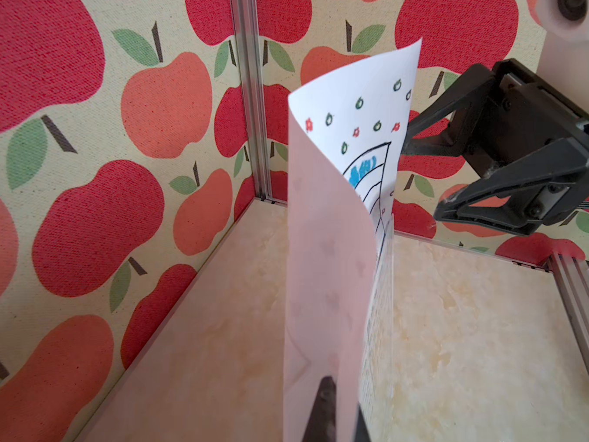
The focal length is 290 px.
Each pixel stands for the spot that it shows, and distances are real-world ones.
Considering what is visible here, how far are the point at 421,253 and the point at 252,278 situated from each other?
365 mm

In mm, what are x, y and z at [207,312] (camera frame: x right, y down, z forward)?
(-146, 148, 534)

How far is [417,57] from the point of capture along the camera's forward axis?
130mm

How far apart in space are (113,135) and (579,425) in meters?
0.756

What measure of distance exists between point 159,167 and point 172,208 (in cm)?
7.1

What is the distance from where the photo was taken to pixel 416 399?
41.7 centimetres

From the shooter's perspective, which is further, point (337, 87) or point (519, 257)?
point (519, 257)

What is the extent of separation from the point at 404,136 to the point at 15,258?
1.289ft

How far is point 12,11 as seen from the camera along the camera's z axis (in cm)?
29.9

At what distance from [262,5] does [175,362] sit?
0.588 meters

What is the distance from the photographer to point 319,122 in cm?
10.9

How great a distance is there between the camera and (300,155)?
0.291ft

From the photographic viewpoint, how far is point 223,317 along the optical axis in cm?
52.5

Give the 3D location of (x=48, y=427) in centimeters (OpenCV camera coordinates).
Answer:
(-29.4, 23.5, 39.9)

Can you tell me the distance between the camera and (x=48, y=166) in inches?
13.75

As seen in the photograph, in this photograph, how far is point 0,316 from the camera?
0.337 meters

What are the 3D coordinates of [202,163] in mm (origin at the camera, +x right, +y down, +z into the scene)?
(-166, -100, 575)

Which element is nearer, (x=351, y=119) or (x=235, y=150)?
(x=351, y=119)

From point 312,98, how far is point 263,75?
58.2 centimetres

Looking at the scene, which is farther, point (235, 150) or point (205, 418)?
point (235, 150)

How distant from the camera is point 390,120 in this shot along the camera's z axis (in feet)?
0.453

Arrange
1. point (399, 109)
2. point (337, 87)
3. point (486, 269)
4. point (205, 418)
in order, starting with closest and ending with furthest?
point (337, 87) < point (399, 109) < point (205, 418) < point (486, 269)

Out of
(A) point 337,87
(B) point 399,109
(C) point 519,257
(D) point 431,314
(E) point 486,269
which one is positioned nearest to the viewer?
(A) point 337,87
